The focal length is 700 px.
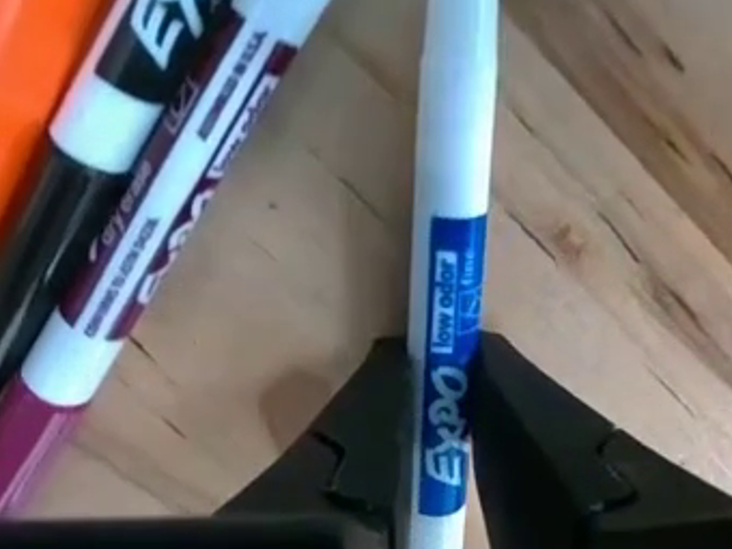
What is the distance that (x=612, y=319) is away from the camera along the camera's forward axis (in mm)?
103

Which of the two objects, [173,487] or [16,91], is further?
[173,487]

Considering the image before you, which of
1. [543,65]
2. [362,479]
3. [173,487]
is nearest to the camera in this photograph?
[362,479]

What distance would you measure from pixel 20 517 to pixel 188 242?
0.188 feet

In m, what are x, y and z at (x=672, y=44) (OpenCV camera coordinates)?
(0.038, -0.029, 0.085)

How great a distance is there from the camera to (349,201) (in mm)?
95

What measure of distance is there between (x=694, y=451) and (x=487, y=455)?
0.153ft

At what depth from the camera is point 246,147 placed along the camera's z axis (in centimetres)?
9.3

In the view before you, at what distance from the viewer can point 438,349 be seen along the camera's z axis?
0.305 feet

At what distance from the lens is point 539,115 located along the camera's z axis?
0.089 meters

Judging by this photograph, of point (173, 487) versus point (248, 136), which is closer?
point (248, 136)

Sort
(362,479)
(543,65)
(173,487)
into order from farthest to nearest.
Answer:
(173,487)
(543,65)
(362,479)

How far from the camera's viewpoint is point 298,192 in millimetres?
95

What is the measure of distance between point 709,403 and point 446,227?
56 mm

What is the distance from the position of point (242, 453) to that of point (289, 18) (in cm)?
7.1

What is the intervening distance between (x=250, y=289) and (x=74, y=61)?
3.8 cm

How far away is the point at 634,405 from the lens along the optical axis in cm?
11.0

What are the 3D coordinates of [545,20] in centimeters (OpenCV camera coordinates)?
(2.2, -3.1, 8.4)

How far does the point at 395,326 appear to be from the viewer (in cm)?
10.5

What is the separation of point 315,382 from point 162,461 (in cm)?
3.1

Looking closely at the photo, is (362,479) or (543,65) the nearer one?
(362,479)

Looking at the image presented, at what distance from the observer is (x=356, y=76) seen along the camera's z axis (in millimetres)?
87

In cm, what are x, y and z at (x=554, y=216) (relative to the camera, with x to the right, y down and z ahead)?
(2.6, -0.8, 9.6)
